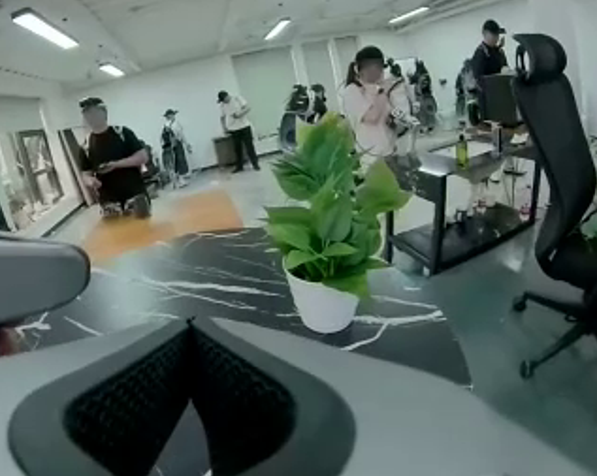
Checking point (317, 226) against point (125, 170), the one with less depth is point (317, 226).
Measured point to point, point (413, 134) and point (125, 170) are 2.09 metres apart.
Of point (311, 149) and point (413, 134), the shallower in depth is point (311, 149).
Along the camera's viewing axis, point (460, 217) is 1.96 metres out.
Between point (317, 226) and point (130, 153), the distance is 2.05 metres.
